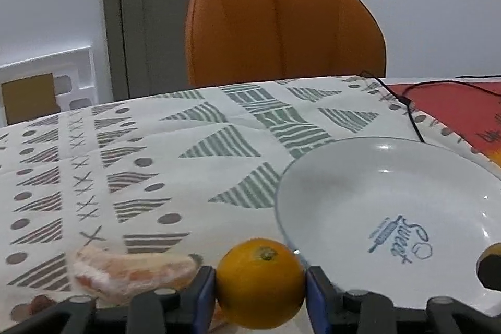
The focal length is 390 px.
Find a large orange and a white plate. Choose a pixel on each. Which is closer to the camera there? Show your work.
Large orange: at (259, 273), depth ≈ 13.1 cm
White plate: at (398, 219), depth ≈ 30.2 cm
Depths: 13.1 < 30.2
Answer: large orange
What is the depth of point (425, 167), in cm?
33.0
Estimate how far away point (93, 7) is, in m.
1.382
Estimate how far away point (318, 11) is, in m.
0.808
